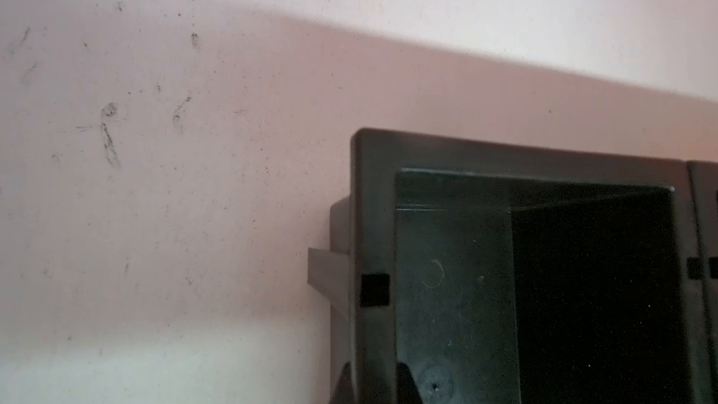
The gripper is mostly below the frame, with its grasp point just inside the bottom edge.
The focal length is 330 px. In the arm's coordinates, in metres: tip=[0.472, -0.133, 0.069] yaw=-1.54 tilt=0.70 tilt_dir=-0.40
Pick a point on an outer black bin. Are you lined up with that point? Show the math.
Outer black bin: pixel (511, 156)
Going straight down, the gripper lands at: (328, 346)
Offset right in the picture ~ 0.038 m
Offset up in the picture ~ 0.061 m
Picture right, in the arm's axes = (cos(yaw), sin(yaw)) = (cos(-1.54), sin(-1.54)) = (0.031, -1.000)
Picture up, in the arm's axes = (-sin(yaw), cos(yaw)) = (1.000, 0.031)
Move = offset right * picture right + offset up * picture up = 0.038 * (0.031, -1.000) + 0.061 * (1.000, 0.031) = (0.062, -0.036) m
New position = tip + move = (0.472, -0.133) + (0.062, -0.036) = (0.534, -0.169) m
Distance to move = sqrt(0.062**2 + (-0.036)**2) = 0.072 m
Lined up (within 0.02 m)? 0.072 >= 0.02, so no
